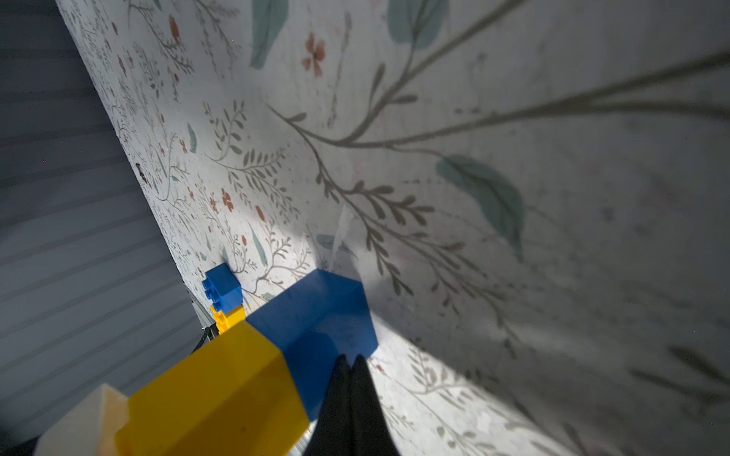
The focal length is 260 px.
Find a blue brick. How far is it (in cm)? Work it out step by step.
Location: (315, 322)
Endpoints: (286, 363), (368, 310)
Size in the image = sqrt((368 - 286)^2 + (363 - 310)^2) = 98 px
True size ≈ 3.7 cm
Distance = focal length * true size / size in the image = 260 * 3.7 / 98 = 9.8 cm
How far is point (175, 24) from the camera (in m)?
0.135
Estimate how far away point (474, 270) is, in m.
0.067
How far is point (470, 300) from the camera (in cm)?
7.1
